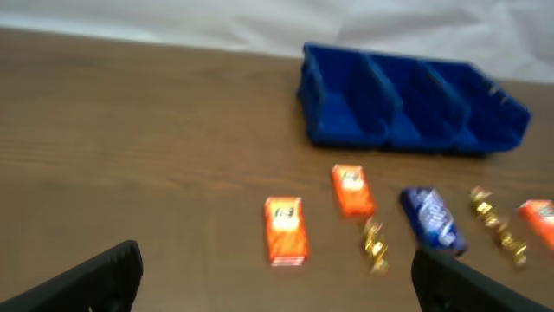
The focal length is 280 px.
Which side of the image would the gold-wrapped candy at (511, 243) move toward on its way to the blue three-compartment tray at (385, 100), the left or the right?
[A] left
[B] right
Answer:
A
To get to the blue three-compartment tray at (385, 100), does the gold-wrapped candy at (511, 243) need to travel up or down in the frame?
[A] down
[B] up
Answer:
B
